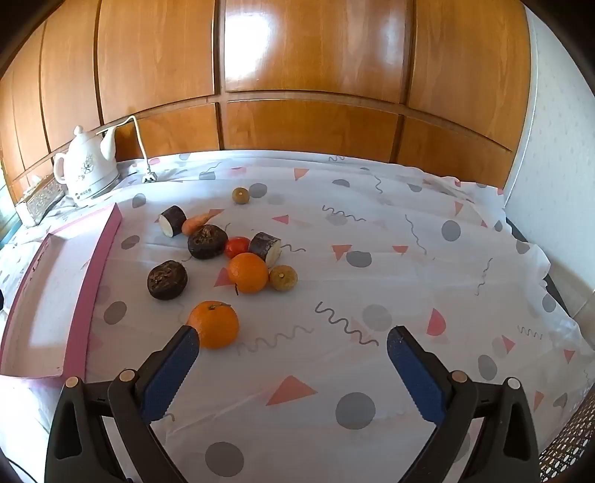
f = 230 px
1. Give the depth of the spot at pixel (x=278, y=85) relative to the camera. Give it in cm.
Approximately 33.9 cm.
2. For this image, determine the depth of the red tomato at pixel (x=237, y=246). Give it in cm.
Approximately 22.9 cm.
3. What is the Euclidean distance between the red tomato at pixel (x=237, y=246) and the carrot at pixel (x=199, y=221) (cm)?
Approximately 6.2 cm.
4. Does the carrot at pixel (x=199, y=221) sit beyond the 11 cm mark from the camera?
Yes.
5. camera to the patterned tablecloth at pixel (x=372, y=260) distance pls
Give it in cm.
Approximately 24.5 cm.
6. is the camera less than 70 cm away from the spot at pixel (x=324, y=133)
Yes.
